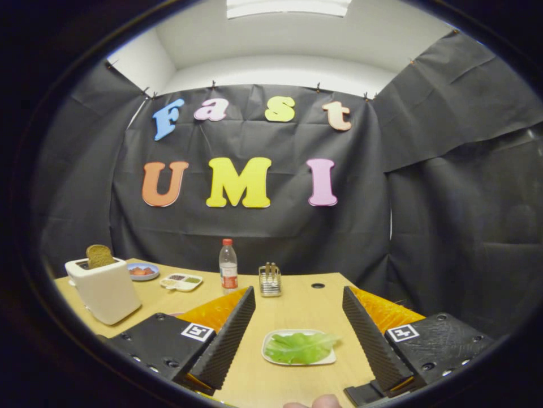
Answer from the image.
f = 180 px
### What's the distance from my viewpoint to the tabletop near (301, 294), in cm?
55 cm

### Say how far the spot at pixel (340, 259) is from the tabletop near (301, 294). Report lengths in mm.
489 mm

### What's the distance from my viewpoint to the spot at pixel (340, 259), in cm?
95 cm

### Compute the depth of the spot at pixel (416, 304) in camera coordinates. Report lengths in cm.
55 cm

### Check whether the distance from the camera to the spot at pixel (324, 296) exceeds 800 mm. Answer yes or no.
no

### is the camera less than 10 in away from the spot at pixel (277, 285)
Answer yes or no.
no

